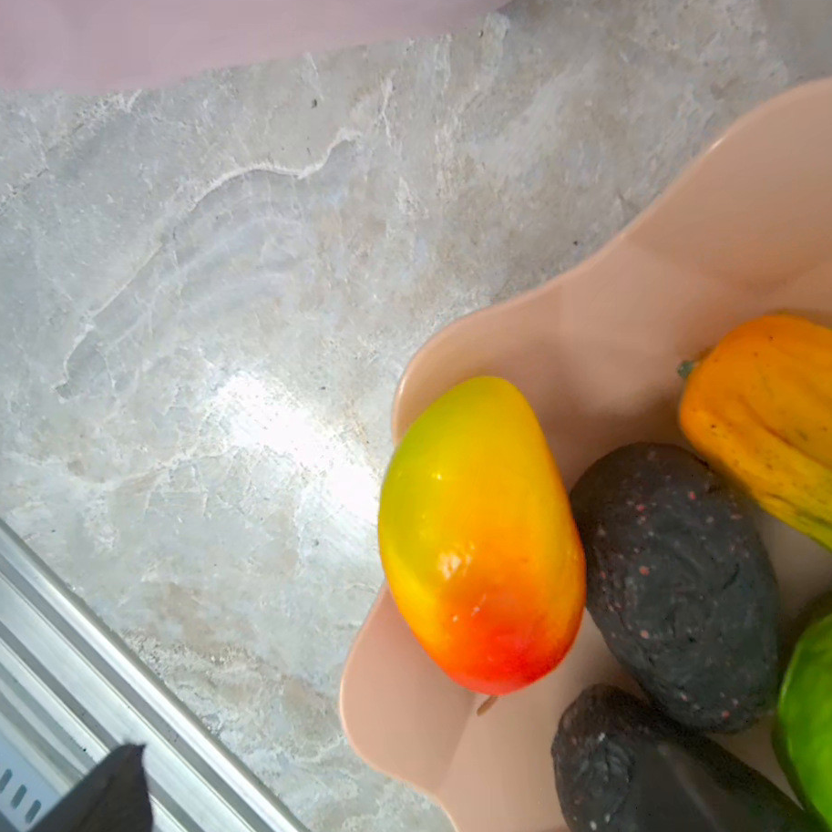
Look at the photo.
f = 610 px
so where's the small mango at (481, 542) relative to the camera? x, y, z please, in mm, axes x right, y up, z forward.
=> (20, -24, 139)
